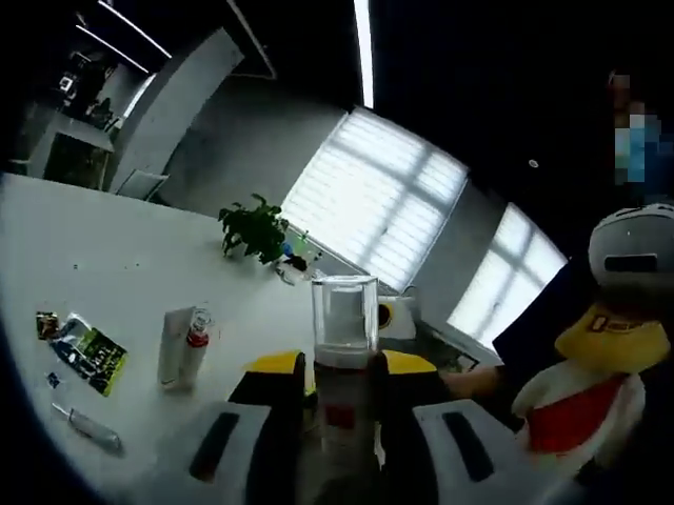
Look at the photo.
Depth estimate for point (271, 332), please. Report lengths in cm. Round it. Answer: 67 centimetres
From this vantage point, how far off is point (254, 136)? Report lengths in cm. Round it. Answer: 260 centimetres
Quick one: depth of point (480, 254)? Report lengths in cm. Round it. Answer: 238 centimetres
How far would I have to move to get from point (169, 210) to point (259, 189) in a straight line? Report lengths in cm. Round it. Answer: 171 centimetres
